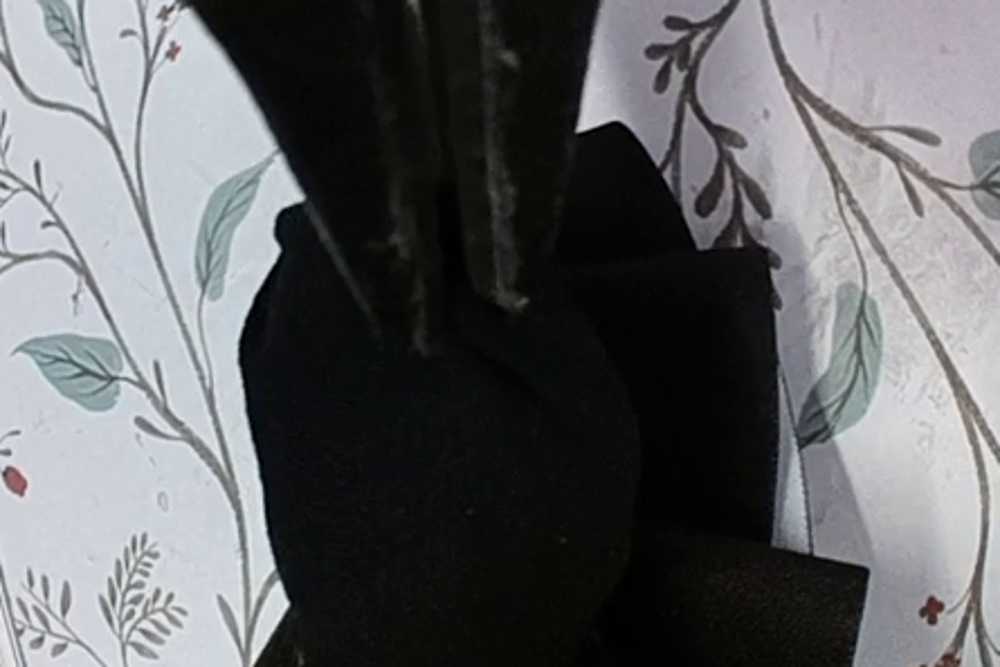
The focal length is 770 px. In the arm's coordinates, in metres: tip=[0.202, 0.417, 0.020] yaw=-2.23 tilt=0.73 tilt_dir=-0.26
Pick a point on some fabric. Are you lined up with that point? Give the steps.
Fabric: pixel (461, 497)
Spot straight below the gripper: (438, 618)
Error right in the image ≈ 0.012 m
Error up in the image ≈ 0.021 m
Image right, in the arm's axes = (cos(yaw), sin(yaw)) = (cos(-2.23), sin(-2.23)) = (-0.612, -0.790)
Image up, in the arm's axes = (-sin(yaw), cos(yaw)) = (0.790, -0.612)
Move = error right * image right + error up * image up = 0.012 * (-0.612, -0.790) + 0.021 * (0.790, -0.612) = (0.009, -0.022) m
Target = tip + move = (0.202, 0.417) + (0.009, -0.022) = (0.211, 0.395) m
Length of the move = sqrt(0.009^2 + (-0.022)^2) = 0.024 m
Lined up (within 0.02 m)? 0.024 >= 0.02, so no
